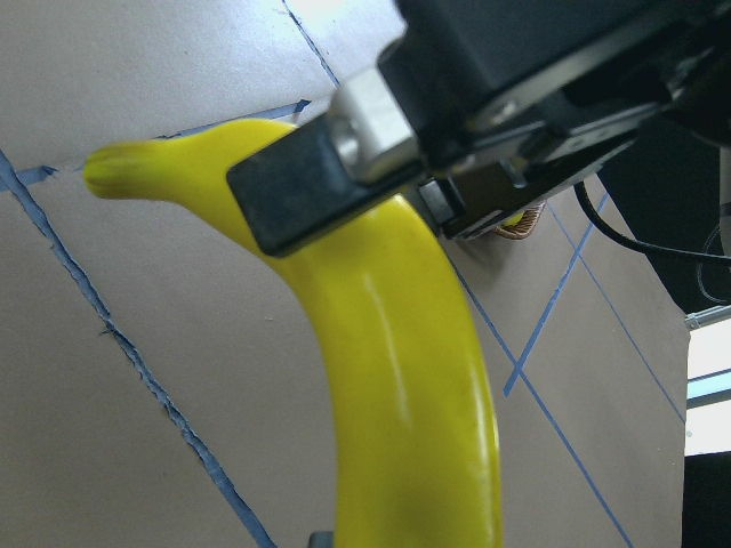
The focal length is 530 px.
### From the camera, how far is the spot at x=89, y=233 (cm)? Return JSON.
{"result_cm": 35.0}

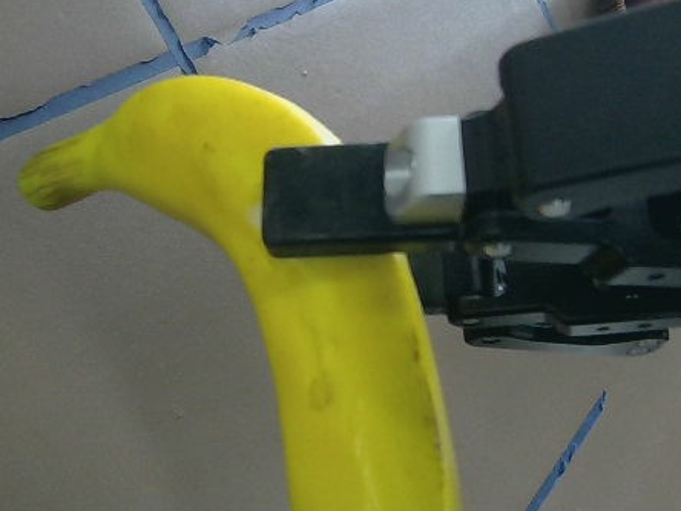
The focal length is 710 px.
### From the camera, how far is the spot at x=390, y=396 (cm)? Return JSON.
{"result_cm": 15.1}

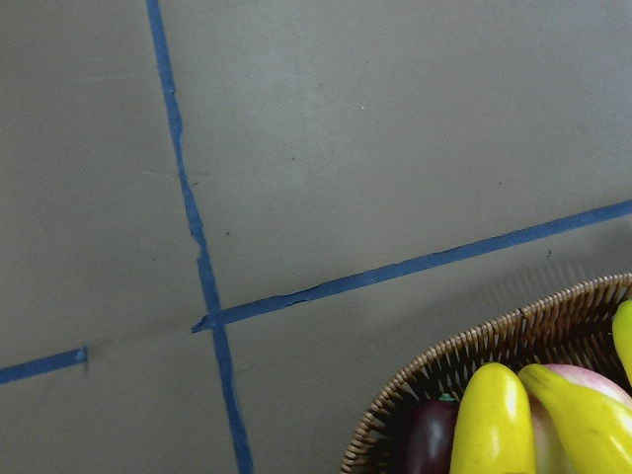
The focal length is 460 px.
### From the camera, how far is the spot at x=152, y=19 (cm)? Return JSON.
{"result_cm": 36.8}

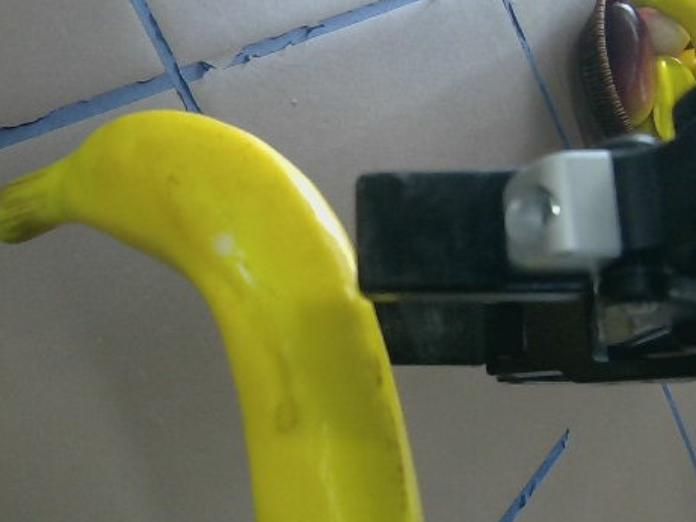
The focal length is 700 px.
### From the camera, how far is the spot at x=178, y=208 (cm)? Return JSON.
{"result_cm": 13.8}

